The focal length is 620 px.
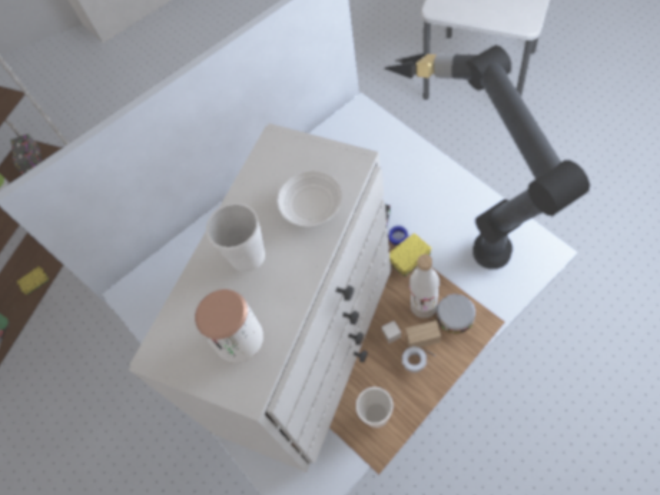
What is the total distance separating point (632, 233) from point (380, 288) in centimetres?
128.4

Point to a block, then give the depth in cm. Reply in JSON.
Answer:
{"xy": [423, 335], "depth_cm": 136.6}

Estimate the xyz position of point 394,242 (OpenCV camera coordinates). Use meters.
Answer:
(0.157, -0.012, 1.511)

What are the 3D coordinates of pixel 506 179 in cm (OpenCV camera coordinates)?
(68.8, -26.5, 240.1)

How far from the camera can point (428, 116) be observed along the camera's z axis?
259.1 cm

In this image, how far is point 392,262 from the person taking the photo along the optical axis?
1.478 metres

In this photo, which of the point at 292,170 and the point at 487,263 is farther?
the point at 487,263

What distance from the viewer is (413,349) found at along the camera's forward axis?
4.523 feet

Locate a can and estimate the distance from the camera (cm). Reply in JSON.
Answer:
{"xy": [229, 325], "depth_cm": 86.1}

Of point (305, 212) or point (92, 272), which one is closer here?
point (305, 212)

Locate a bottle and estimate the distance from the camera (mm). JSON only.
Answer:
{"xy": [424, 288], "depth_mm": 1299}

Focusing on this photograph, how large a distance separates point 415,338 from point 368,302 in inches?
5.21

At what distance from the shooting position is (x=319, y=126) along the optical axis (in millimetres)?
1730

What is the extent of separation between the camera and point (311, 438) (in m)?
1.203

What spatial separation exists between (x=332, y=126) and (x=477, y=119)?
1.046 m

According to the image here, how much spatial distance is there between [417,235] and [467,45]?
5.241 feet

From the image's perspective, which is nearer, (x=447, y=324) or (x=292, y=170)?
(x=292, y=170)

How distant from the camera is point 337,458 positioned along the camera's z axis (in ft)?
4.306

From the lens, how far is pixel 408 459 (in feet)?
6.457

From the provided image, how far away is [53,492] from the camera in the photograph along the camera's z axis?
2.060 metres
